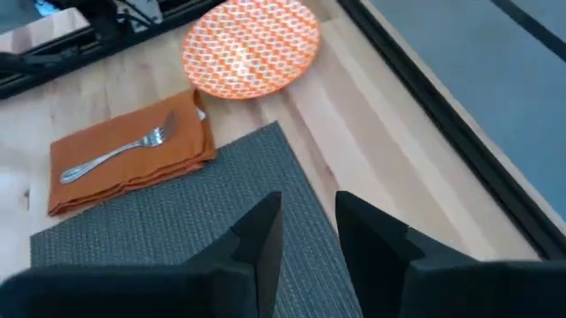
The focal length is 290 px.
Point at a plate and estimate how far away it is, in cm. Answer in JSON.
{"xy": [252, 47], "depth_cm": 45.3}
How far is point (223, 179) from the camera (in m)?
0.368
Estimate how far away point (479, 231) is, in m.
0.296
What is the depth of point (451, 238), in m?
0.298
